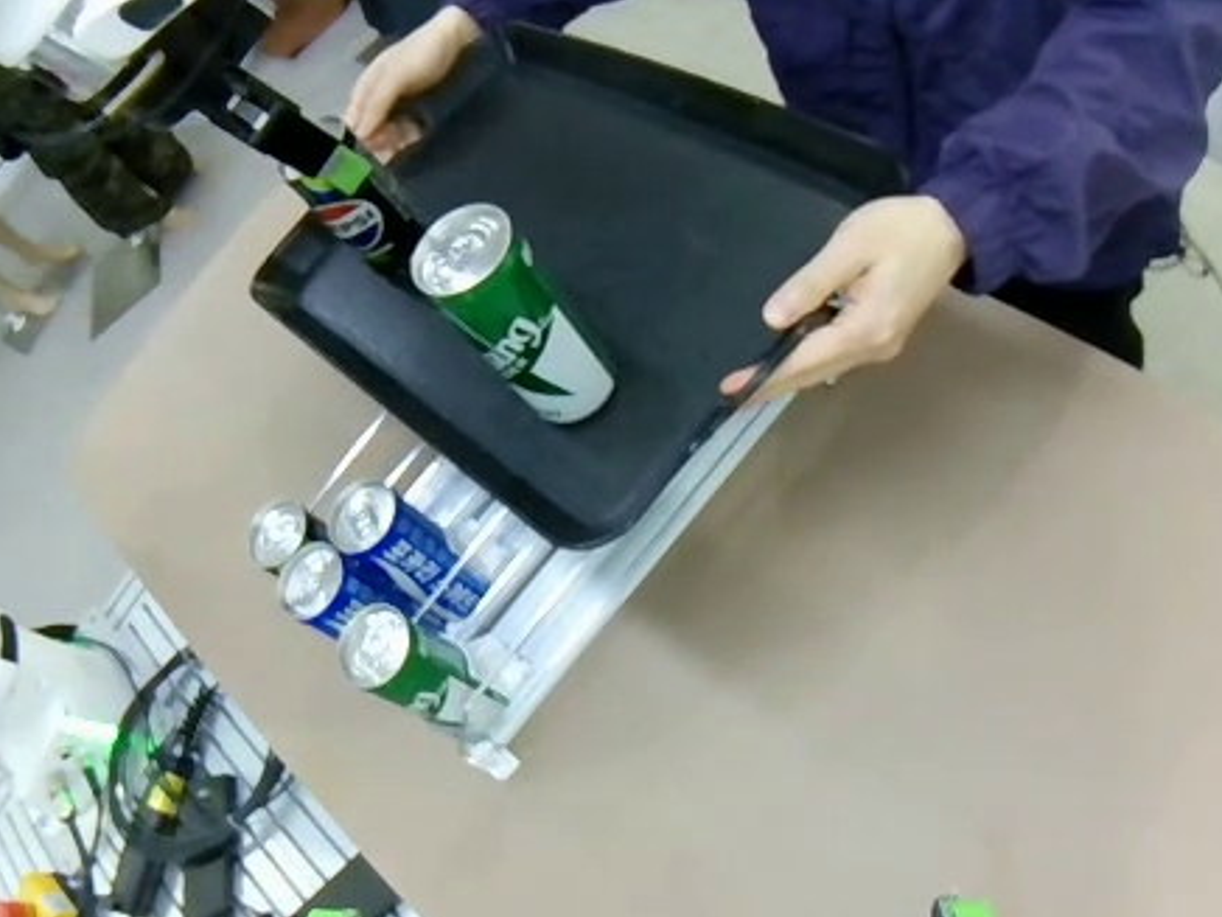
Check whether the green can seen at x=399, y=663 measures more than 3 centimetres from side to side.
A: No
B: Yes
=> B: Yes
For this photo, is the can rack or the tray closer to the camera?
A: the tray
B: the can rack
=> A: the tray
Measure the can rack seen at x=547, y=607 to the green can seen at x=399, y=663, straight line.
A: 15.6 centimetres
B: 7.2 centimetres
=> A: 15.6 centimetres
